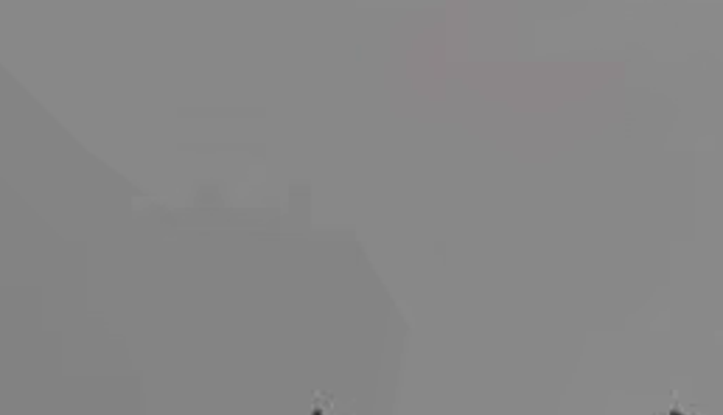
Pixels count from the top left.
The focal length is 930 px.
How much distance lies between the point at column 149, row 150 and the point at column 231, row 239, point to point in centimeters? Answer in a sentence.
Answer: Between the point at column 149, row 150 and the point at column 231, row 239, the distance is 8.4 cm.
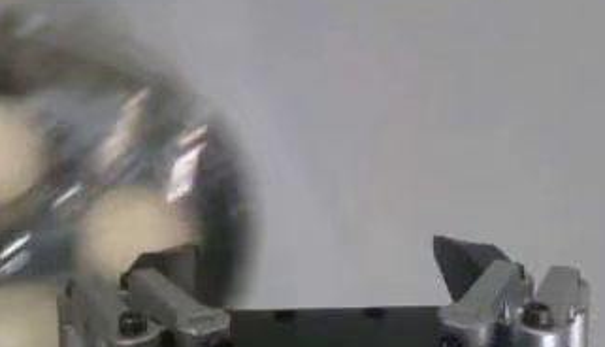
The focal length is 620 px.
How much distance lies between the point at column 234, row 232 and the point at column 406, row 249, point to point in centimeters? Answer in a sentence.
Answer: Between the point at column 234, row 232 and the point at column 406, row 249, the distance is 27.7 cm.
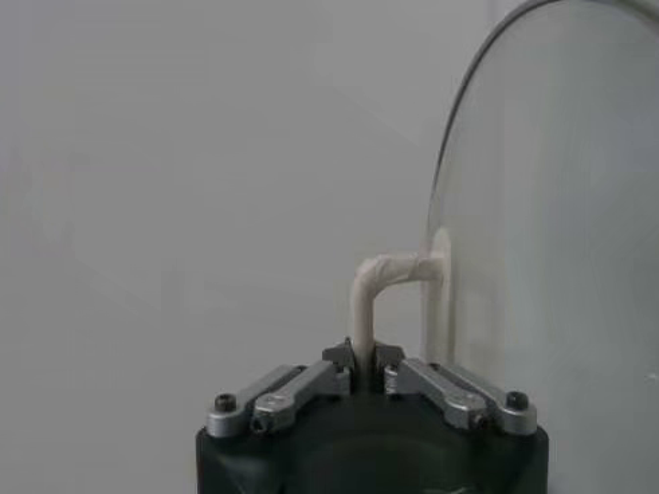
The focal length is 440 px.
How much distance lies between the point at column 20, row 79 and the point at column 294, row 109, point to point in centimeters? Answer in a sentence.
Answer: Between the point at column 20, row 79 and the point at column 294, row 109, the distance is 33.2 cm.
